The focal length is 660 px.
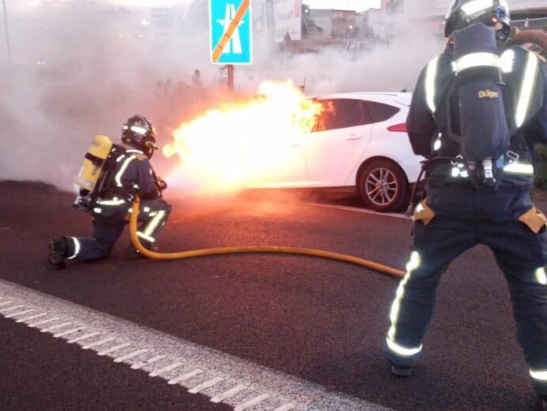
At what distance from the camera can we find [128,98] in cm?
1348

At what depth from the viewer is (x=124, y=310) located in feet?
16.2

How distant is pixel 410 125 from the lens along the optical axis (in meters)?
3.51

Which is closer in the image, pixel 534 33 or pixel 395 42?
pixel 534 33

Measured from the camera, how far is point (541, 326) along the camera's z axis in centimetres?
309

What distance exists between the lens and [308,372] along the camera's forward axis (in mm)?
3734

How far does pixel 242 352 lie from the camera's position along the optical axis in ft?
13.3

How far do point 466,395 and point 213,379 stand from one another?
53.5 inches

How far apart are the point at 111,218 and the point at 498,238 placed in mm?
4047

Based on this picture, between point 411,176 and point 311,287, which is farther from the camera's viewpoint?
point 411,176

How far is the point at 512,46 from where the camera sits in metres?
3.19

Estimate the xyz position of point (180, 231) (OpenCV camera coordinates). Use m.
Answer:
(-1.09, 0.30, 7.75)

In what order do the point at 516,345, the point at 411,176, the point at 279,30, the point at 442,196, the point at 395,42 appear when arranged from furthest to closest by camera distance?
1. the point at 279,30
2. the point at 395,42
3. the point at 411,176
4. the point at 516,345
5. the point at 442,196

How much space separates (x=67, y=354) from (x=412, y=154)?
214 inches

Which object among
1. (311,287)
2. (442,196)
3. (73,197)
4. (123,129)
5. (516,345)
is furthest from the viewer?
(73,197)

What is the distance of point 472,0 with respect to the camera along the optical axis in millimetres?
3235

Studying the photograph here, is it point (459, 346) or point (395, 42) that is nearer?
point (459, 346)

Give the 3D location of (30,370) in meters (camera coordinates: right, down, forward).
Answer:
(-1.41, 0.96, 3.87)

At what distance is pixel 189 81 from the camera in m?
14.6

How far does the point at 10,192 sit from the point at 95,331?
7484 millimetres

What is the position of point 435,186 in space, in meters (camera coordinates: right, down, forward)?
(0.82, -0.10, 3.33)

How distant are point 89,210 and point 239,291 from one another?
1.88m

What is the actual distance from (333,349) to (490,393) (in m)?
1.02
